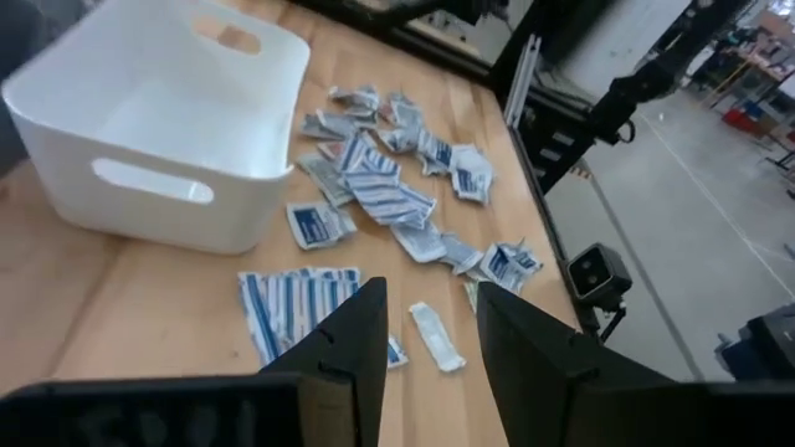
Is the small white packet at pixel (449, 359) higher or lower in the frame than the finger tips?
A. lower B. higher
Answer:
A
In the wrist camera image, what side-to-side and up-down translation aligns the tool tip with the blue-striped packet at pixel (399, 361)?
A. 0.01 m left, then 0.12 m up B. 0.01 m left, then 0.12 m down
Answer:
B
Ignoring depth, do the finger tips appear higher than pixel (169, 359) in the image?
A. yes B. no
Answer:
A
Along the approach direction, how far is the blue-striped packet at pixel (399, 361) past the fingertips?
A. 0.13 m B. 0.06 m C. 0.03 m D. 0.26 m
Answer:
A
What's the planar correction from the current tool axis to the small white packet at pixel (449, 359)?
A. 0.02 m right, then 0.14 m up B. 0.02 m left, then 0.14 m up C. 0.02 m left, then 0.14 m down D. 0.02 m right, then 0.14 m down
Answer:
D
